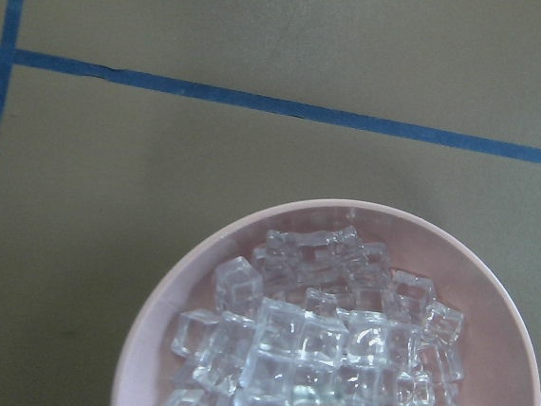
Looking at the surface at 116,334 and the surface at 128,396, the camera sits closer to the surface at 128,396.
The photo places the surface at 47,236 at a depth of 29 cm.
Seen from the camera, the surface at 130,278 lies at a depth of 29 cm.
In this image, the depth of the surface at 183,49 is roughly 29 cm.
The camera sees the surface at 79,385 at a depth of 29 cm.
In the real scene, the surface at 183,49 and the surface at 420,198 are separated by 19 cm, point to point.
The distance from the camera to the surface at 420,198 comes out to 30 cm.
